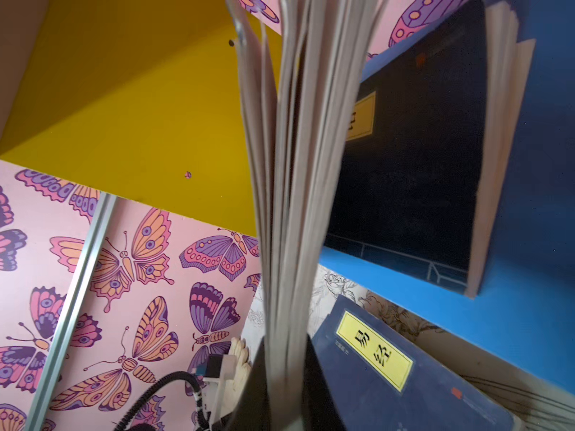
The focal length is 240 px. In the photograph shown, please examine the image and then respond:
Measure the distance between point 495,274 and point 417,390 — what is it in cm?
17.8

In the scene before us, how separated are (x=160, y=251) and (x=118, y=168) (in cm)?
45.1

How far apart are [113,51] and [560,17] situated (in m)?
0.289

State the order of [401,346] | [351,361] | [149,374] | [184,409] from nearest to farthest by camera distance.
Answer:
[401,346] < [351,361] < [149,374] < [184,409]

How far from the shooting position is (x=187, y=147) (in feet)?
0.739

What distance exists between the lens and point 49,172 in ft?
0.604

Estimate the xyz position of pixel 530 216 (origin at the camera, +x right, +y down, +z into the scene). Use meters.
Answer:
(0.109, 0.000, 0.111)

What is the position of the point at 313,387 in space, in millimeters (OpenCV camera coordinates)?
(7, 45, 68)

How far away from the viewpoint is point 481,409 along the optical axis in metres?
0.193

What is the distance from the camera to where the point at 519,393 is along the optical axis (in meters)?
0.203

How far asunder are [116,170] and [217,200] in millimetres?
87

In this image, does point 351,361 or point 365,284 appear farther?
point 351,361

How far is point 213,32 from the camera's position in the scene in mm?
226

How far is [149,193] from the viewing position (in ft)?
0.705

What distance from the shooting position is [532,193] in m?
0.113

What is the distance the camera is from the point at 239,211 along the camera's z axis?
0.254m

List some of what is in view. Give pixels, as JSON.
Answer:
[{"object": "book", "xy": [295, 149]}]

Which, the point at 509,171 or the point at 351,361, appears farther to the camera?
the point at 351,361
